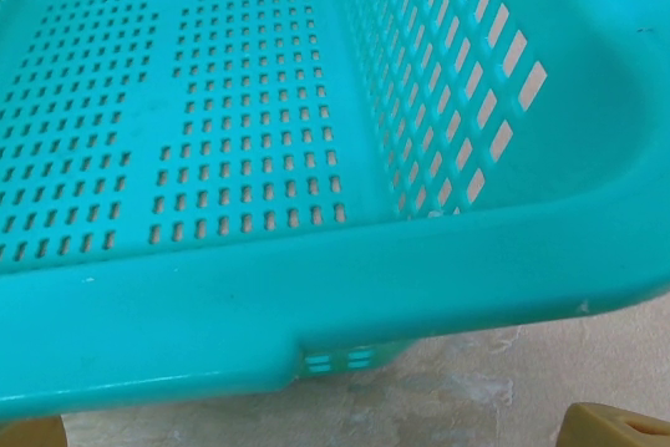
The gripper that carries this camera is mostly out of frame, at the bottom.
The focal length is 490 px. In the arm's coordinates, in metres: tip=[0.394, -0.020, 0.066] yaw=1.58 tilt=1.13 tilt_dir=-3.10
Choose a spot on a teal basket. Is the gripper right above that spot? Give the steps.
Teal basket: at (207, 173)
Going straight down, the gripper lands at: (309, 425)
Offset right in the image ≈ -0.049 m
Offset up in the image ≈ 0.123 m
Image right, in the arm's axes = (cos(yaw), sin(yaw)) = (cos(1.58), sin(1.58)) = (-0.009, 1.000)
Image up, in the arm's axes = (-sin(yaw), cos(yaw)) = (-1.000, -0.009)
Move = offset right × image right + offset up × image up = -0.049 × (-0.009, 1.000) + 0.123 × (-1.000, -0.009) = (-0.123, -0.050) m
New position = tip + move = (0.394, -0.020) + (-0.123, -0.050) = (0.271, -0.070) m
Length of the move = √((-0.123)² + (-0.050)²) = 0.133 m
Lined up (within 0.02 m)? 0.133 ≥ 0.02, so no
